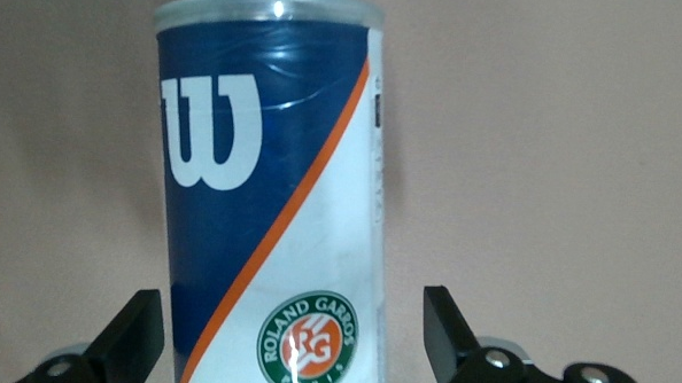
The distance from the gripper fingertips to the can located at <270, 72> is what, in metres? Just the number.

0.093

